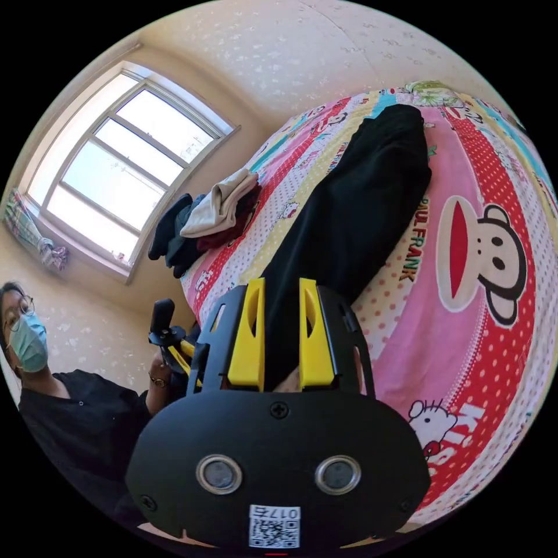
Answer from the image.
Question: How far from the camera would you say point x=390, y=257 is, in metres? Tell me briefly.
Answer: Estimated at 0.22 m.

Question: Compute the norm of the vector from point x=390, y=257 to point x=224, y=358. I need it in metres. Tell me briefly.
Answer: Approximately 0.26 m.

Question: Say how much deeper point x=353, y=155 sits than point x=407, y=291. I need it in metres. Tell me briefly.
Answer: Roughly 0.12 m farther from the camera.

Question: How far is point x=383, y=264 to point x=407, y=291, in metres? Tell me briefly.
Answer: Just about 0.06 m.

